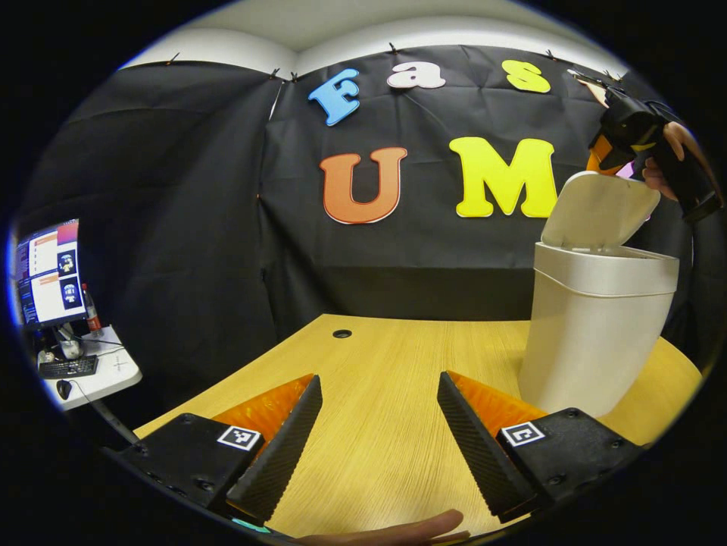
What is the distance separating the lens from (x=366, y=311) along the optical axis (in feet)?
2.440

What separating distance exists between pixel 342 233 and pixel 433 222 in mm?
272

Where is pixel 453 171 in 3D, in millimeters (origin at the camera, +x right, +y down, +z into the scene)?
(252, -330, 603)

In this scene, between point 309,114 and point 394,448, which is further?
point 309,114

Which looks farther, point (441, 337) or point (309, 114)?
point (309, 114)

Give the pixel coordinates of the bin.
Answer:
[592, 326]

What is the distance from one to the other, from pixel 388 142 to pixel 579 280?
2.237ft

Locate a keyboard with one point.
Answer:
(67,365)

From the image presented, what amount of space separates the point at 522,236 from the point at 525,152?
30.0 centimetres

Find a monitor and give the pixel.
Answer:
(48, 271)

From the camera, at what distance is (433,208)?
2.093 feet

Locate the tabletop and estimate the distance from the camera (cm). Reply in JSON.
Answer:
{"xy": [384, 425], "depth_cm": 27.6}

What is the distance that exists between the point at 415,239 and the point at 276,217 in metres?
0.444

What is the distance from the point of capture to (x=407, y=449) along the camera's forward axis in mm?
224

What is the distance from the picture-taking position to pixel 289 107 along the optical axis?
2.279 ft

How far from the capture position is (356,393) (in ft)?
1.167

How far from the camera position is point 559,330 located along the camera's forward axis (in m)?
0.197

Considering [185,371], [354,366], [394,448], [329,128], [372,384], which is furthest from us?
[329,128]

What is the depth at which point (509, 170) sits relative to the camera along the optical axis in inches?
21.42

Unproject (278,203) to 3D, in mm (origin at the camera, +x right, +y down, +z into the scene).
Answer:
(-279, -254, 726)

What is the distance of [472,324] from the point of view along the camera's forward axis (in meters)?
0.621
